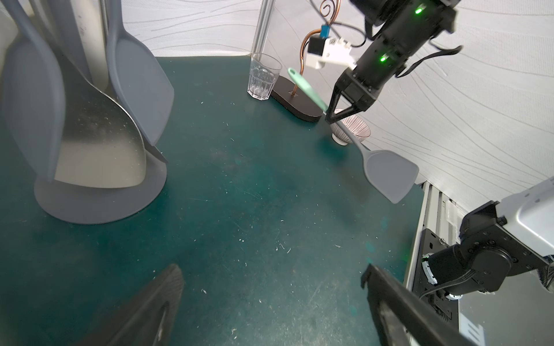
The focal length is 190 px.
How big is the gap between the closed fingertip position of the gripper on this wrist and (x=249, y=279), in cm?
17.4

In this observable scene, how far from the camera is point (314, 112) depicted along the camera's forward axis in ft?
1.846

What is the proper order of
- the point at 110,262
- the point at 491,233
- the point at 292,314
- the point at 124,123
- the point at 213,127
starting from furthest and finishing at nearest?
the point at 213,127 > the point at 491,233 > the point at 292,314 > the point at 110,262 > the point at 124,123

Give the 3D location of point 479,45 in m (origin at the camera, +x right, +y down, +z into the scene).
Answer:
(0.438, -0.242, 0.412)

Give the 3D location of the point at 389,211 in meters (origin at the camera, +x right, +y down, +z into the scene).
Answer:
(0.251, 0.091, 0.423)

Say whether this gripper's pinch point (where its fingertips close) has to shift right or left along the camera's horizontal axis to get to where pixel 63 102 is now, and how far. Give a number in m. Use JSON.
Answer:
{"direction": "left", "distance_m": 0.144}

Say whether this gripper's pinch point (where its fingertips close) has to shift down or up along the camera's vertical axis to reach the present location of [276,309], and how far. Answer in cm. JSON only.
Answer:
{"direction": "down", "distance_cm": 11.1}

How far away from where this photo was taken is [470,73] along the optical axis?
43.5 cm

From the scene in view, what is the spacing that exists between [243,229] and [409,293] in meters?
0.235

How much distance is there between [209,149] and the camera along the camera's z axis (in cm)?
36.0

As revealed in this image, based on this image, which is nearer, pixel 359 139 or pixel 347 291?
pixel 347 291

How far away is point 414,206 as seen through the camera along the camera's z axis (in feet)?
1.533

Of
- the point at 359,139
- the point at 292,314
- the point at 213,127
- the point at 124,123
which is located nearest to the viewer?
the point at 124,123

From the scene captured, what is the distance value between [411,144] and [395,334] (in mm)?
601

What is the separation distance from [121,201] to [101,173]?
65mm

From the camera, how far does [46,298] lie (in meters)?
0.177

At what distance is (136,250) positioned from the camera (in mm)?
223

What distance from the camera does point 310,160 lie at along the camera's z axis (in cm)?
44.3

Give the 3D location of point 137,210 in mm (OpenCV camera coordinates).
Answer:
(-175, 52, 248)

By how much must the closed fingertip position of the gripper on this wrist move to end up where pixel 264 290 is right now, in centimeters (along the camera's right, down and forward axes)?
(-1.2, 9.4, 14.8)

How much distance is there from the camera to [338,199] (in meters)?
0.394

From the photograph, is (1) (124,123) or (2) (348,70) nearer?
(1) (124,123)

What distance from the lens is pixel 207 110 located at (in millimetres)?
432

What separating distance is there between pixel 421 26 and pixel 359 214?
0.957 feet

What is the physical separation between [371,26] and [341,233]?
0.317m

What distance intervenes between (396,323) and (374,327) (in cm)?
24.3

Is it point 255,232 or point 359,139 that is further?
point 359,139
